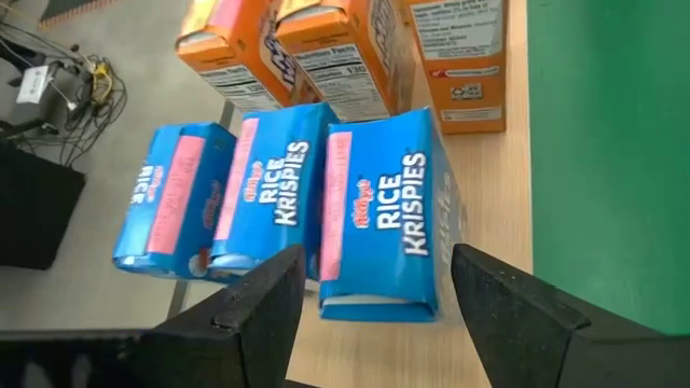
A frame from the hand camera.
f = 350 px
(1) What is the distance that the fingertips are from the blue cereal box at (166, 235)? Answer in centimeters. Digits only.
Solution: 9.2
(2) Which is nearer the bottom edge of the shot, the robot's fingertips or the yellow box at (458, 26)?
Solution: the robot's fingertips
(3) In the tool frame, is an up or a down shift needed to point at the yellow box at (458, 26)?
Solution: up
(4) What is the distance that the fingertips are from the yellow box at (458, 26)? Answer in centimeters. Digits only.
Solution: 11.1
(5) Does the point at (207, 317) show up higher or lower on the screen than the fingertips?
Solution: lower
